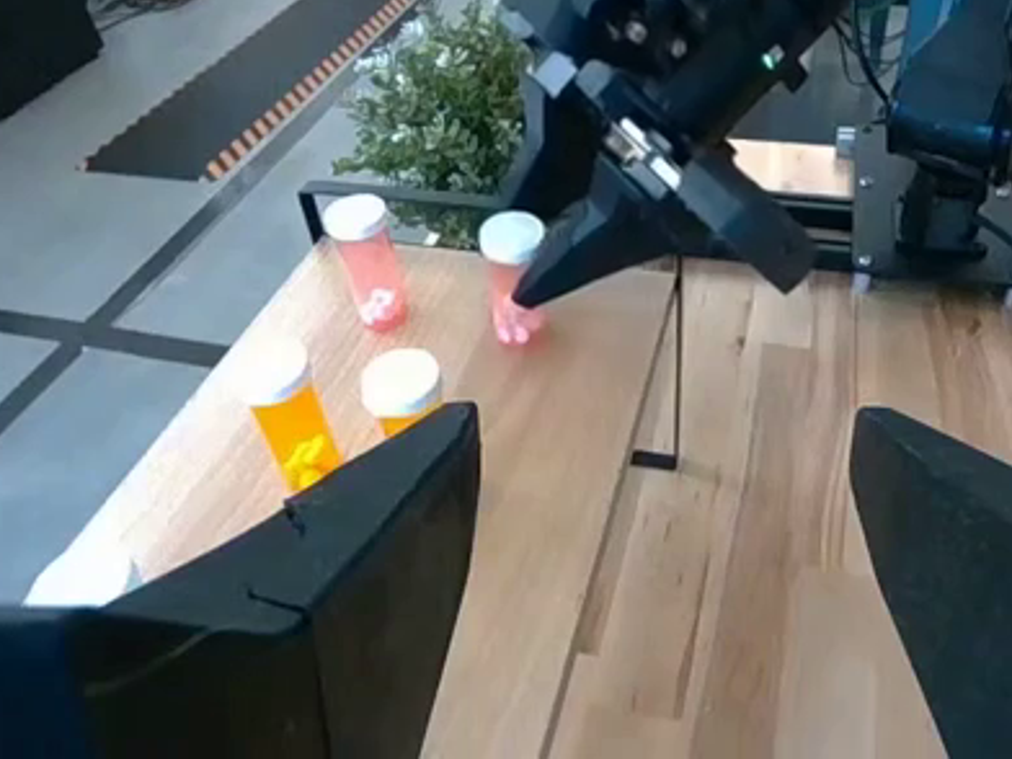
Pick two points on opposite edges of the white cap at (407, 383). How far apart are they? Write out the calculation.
Real span ~ 2.7 cm
Edges: (362, 383), (440, 383)
Apparent span = 440 - 362 = 78 px
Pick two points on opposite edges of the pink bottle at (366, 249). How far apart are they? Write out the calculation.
Real span ~ 6.6 cm
Edges: (349, 196), (393, 328)
Apparent span = sqrt((393 - 349)**2 + (328 - 196)**2) = 139 px
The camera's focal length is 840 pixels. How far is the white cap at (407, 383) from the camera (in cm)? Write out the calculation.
Distance = focal length * real span / apparent span = 840 * 2.7 / 78 = 29.1 cm
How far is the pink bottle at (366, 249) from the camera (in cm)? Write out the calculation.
Distance = focal length * real span / apparent span = 840 * 6.6 / 139 = 39.9 cm
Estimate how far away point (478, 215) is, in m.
0.492
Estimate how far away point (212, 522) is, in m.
0.319
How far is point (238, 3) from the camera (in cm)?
346.5
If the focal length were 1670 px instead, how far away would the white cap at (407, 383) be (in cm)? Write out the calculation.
Distance = focal length * real span / apparent span = 1670 * 2.7 / 78 = 57.8 cm
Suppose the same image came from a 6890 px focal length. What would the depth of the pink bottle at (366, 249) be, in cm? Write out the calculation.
Distance = focal length * real span / apparent span = 6890 * 6.6 / 139 = 327.2 cm
